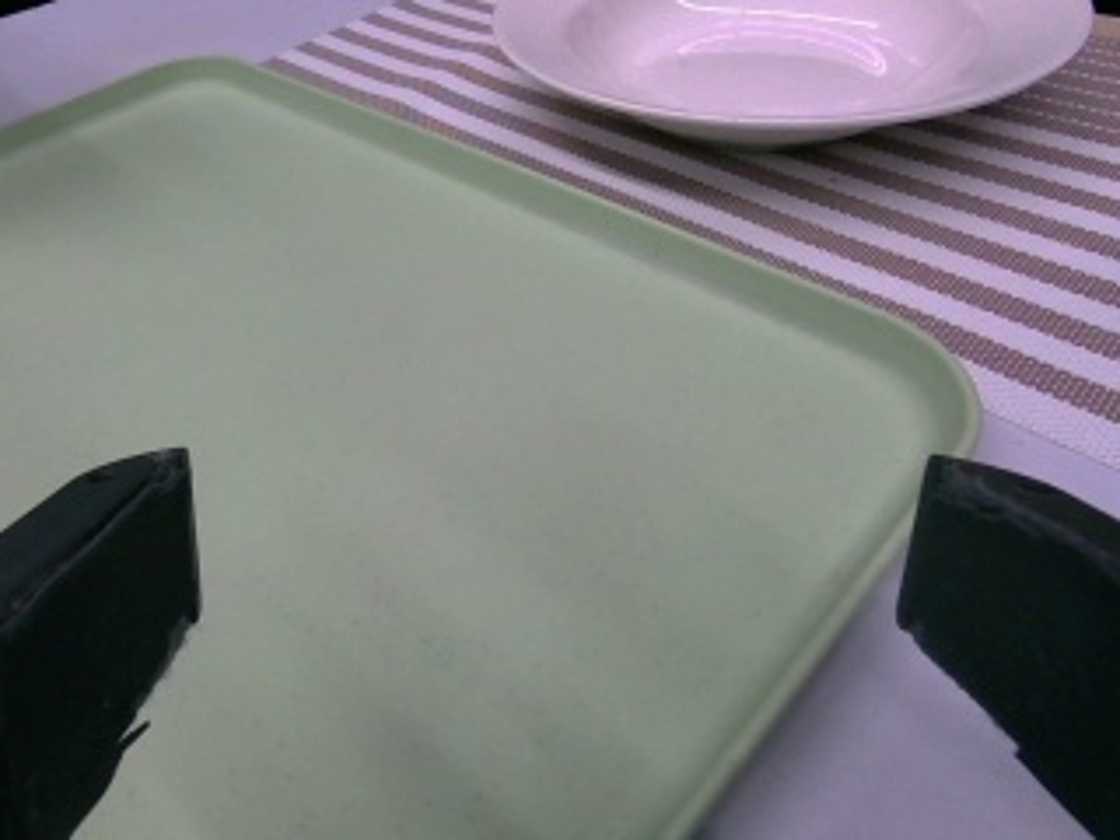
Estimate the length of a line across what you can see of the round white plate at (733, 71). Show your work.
True size ~ 16.0 cm
Edges: (526, 73), (1051, 73)
Size in pixels = 1051 - 526 = 525 px
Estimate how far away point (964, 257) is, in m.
0.227
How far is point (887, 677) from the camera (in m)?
0.143
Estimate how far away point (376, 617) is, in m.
0.160
